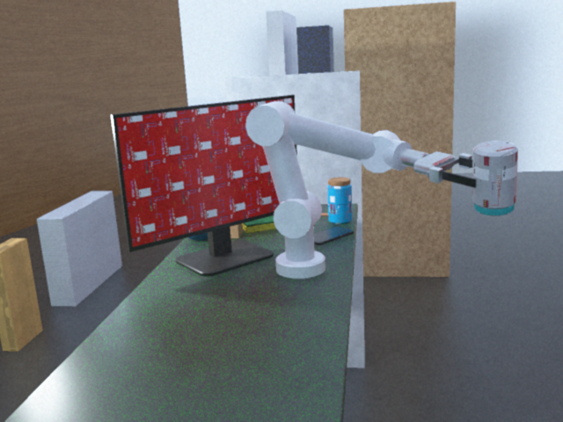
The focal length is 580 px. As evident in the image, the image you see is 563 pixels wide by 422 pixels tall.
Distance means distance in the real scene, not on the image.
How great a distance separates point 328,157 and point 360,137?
0.86 meters

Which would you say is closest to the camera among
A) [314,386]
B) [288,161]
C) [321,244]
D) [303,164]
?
[314,386]

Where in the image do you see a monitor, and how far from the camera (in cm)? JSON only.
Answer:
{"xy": [194, 180], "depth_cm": 142.0}

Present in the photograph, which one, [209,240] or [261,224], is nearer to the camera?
[209,240]

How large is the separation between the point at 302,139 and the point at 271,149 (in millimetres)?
78

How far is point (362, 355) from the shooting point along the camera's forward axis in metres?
2.45

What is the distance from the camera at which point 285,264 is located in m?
1.36

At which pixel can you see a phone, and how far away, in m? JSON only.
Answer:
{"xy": [331, 235], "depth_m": 1.644}

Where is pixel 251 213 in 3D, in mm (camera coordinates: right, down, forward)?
(-81, 6, 1544)

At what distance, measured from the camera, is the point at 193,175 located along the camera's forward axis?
1.42 metres

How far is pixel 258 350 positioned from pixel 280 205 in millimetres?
393

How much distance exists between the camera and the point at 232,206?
1503mm

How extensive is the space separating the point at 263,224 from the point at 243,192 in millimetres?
246

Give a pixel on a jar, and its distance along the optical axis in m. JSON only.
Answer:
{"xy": [339, 200], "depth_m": 1.748}

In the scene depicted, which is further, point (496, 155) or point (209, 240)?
point (209, 240)

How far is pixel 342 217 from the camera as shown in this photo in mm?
1762

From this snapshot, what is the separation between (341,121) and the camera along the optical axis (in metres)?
2.21

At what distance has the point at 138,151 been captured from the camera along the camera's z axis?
51.82 inches

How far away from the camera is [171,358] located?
1025 mm

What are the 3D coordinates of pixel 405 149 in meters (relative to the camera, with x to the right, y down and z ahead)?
(0.295, -0.147, 1.380)
